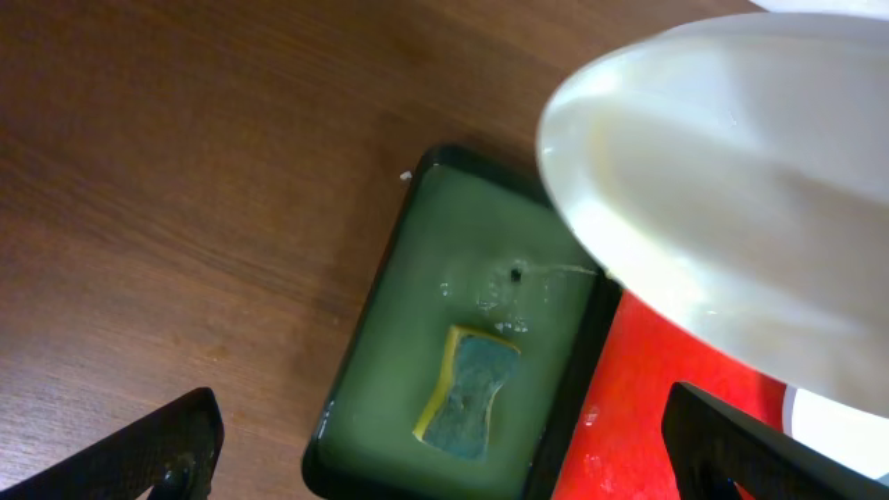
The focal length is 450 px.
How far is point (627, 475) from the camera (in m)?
0.392
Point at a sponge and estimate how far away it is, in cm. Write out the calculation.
Location: (479, 361)
Edge pixels: (446, 451), (487, 335)
Span in pixels = sqrt((487 - 446)**2 + (451 - 335)**2) = 123 px
True span ~ 9.4 cm
Distance = focal length * true span / span in pixels = 450 * 9.4 / 123 = 34.4 cm
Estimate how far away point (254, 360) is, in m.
0.343
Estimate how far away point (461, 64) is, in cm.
38.1
